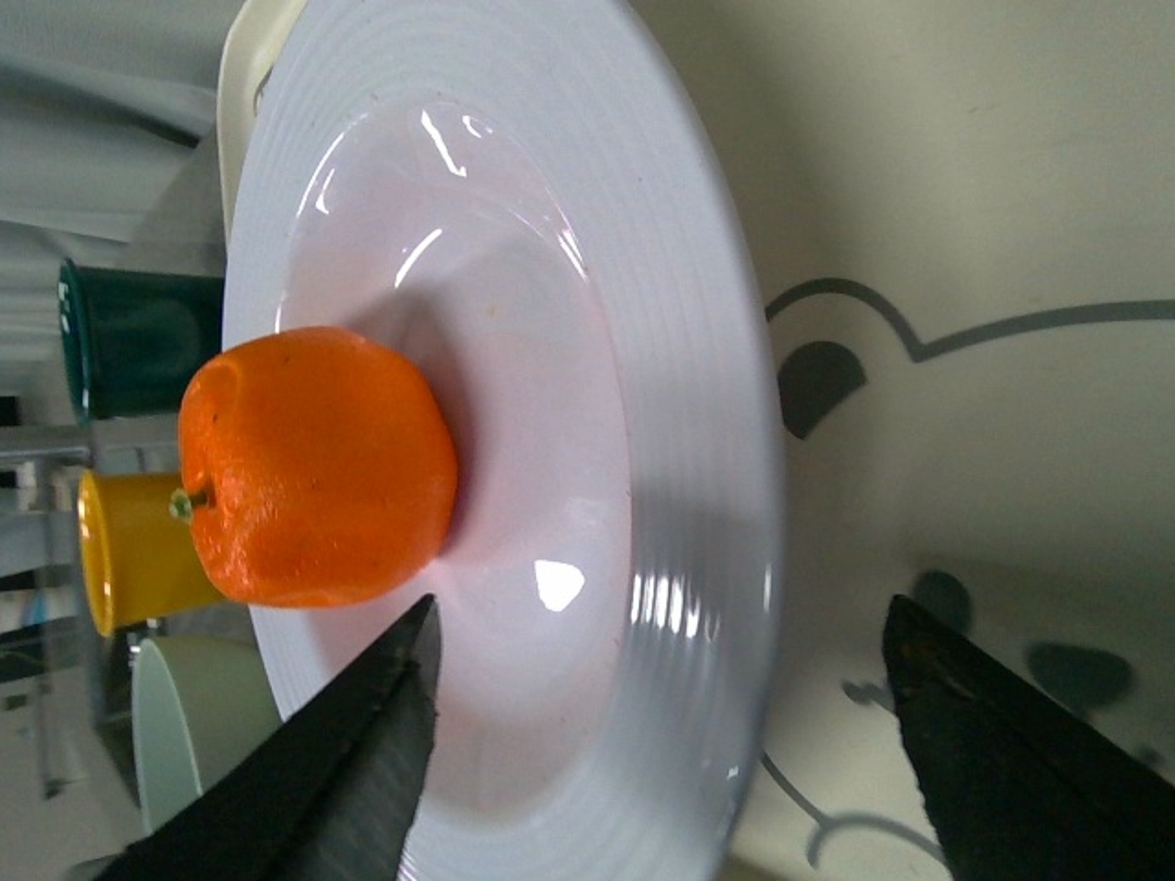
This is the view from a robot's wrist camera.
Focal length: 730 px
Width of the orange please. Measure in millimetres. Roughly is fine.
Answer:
64 mm
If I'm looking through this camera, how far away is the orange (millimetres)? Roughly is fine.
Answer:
161 mm
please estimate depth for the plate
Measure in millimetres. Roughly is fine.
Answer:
101 mm
